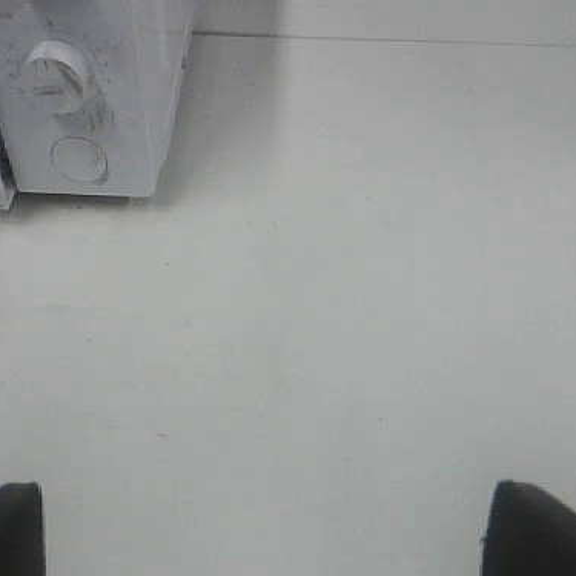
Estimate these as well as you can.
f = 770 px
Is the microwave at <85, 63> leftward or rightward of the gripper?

left

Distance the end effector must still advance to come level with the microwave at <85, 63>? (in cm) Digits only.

36.8

